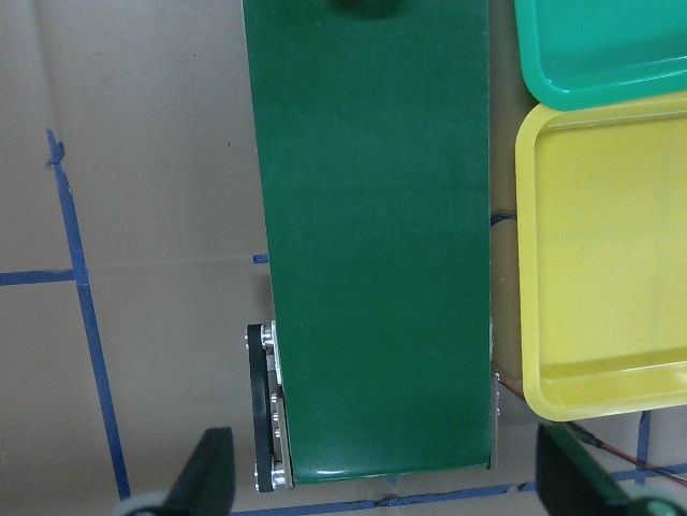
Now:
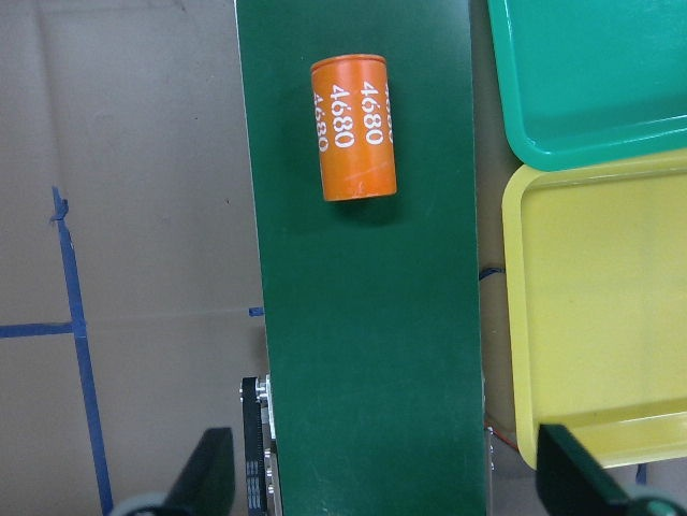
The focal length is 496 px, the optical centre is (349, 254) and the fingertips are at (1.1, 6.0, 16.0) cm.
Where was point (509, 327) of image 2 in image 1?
[518, 275]
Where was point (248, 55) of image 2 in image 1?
out of view
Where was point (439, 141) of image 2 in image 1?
[453, 78]
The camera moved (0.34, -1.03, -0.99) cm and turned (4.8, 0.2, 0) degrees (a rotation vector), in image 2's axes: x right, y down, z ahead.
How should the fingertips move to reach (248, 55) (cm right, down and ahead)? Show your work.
Same point in image 1: out of view, so can't triangulate
Estimated depth ≈ 31.0 cm
Right of the camera = (x − centre x) × depth / focal length = (248 − 349) × 31.0 / 496 = -6.3 cm
Down from the camera = (y − centre y) × depth / focal length = (55 − 254) × 31.0 / 496 = -12.4 cm
From the fingertips = (right, down, depth) − fingertips = (-6.3, -12.4, 31.0) − (1.1, 6.0, 16.0) = (-7.4, -18.4, 15.0) cm
Would closing now pinch that exact spot? no
